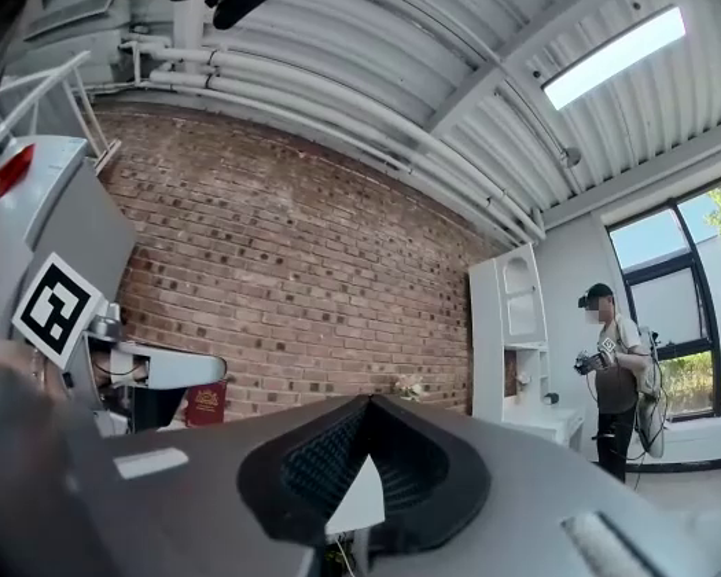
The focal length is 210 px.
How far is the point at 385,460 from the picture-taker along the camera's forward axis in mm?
84

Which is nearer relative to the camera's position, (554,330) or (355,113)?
(355,113)

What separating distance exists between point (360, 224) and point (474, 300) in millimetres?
1020

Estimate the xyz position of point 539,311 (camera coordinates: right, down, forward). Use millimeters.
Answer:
(1065, 133, 994)

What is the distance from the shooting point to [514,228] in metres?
1.813

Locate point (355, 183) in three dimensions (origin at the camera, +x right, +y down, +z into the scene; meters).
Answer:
(-0.044, -0.740, 1.376)

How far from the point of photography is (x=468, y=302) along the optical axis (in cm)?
156.6

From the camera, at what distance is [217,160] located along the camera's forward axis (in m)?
0.988

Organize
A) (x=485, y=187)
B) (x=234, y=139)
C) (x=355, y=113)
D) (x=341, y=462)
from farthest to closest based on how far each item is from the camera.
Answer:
(x=485, y=187) → (x=355, y=113) → (x=234, y=139) → (x=341, y=462)

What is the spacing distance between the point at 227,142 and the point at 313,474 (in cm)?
161.6

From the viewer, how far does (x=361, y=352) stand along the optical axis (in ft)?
3.526

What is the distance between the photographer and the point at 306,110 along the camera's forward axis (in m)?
1.060

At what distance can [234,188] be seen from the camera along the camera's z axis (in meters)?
0.998

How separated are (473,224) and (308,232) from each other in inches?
67.52

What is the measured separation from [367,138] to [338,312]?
1.177m

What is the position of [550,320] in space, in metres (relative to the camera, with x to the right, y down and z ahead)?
(2.029, 0.342, 1.722)

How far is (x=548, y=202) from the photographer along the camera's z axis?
1803mm

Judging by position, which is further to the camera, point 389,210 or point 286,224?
point 389,210

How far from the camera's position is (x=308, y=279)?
1056 millimetres

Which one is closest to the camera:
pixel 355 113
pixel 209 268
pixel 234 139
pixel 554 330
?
pixel 209 268

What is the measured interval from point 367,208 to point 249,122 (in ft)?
3.435

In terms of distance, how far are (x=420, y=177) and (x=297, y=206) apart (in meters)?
1.008
